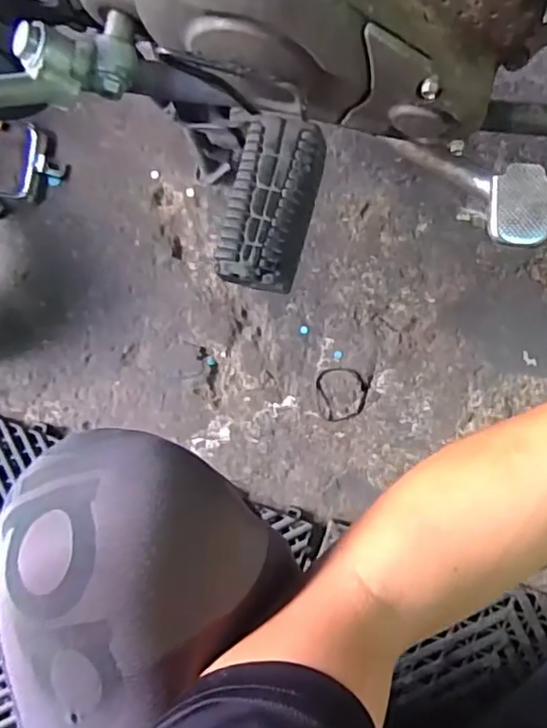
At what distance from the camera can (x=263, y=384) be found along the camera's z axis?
2.108 feet

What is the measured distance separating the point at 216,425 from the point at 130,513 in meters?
0.391

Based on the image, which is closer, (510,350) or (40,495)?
(40,495)

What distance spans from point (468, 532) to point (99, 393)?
0.472 meters

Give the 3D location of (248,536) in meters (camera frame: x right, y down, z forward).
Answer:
(-0.010, 0.086, 0.296)

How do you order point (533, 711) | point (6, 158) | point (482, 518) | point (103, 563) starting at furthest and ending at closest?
point (6, 158), point (533, 711), point (482, 518), point (103, 563)

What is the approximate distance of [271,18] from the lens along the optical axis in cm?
29.1

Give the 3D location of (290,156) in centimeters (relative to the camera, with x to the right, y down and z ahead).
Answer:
(1.2, -11.5, 34.5)

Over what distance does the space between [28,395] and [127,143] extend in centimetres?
28.4

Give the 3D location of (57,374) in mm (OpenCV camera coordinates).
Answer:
(-221, 14, 665)

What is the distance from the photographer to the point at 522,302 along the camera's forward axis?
2.027 ft

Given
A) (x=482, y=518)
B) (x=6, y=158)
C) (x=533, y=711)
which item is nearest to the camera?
(x=482, y=518)

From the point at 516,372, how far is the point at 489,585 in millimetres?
385

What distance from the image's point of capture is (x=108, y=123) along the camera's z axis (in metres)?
0.665

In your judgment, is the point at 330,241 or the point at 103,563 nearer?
the point at 103,563

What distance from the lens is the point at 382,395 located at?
0.629m

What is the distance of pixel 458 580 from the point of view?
0.891 feet

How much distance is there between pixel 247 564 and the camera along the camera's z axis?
0.290 meters

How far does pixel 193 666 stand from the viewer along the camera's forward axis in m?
0.263

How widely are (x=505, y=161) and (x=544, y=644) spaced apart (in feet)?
1.678

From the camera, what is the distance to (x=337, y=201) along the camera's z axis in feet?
2.102

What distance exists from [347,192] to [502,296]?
19.8 cm

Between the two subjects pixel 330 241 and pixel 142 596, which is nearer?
pixel 142 596
